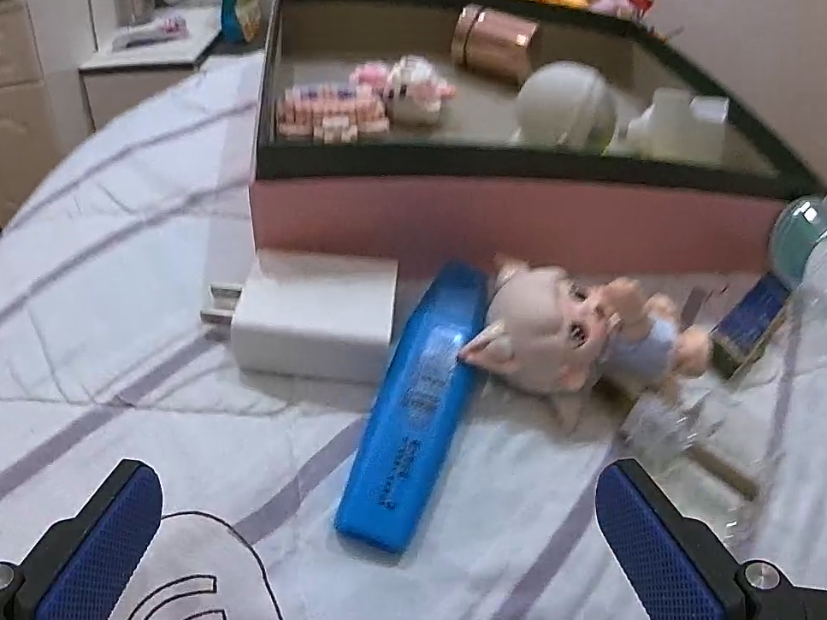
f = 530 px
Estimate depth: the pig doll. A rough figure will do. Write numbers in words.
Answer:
Six inches.
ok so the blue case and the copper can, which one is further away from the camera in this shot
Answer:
The copper can.
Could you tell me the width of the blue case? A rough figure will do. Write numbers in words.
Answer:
One inch.
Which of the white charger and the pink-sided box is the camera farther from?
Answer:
The pink-sided box.
